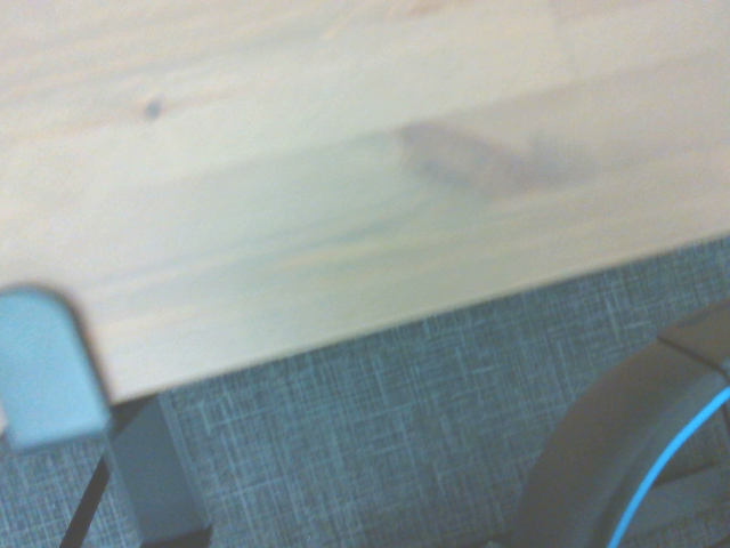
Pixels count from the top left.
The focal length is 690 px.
The estimated distance from the surface at column 252, row 207 to the surface at column 97, row 288 is 7cm.
How much farther the surface at column 364, row 516 is than the surface at column 443, row 259 from the camera: 75cm.
The 3D distance between the surface at column 443, row 259 and the surface at column 364, row 516 comes to 84cm.
The estimated depth of the surface at column 420, row 380 from the camera is 107cm.
The camera is separated from the surface at column 197, row 456 by 103cm.
